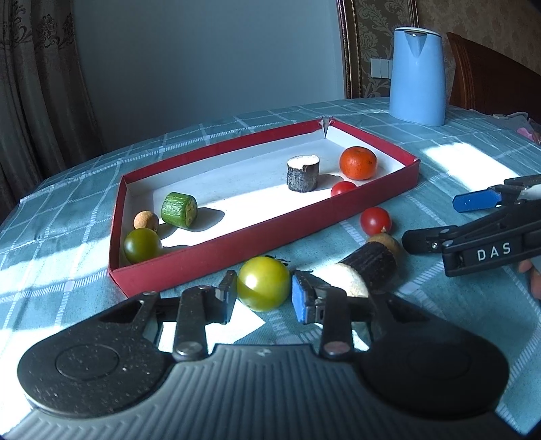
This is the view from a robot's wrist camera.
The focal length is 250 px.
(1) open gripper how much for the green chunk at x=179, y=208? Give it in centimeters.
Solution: I'd estimate 3 cm.
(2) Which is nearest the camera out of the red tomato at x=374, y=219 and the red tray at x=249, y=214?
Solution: The red tomato is the nearer one.
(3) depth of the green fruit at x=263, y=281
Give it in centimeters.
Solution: It's 14 cm away.
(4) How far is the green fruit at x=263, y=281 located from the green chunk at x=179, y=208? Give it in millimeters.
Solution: Roughly 118 mm in a straight line.
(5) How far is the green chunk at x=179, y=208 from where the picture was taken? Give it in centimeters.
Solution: It's roughly 22 cm from the lens.
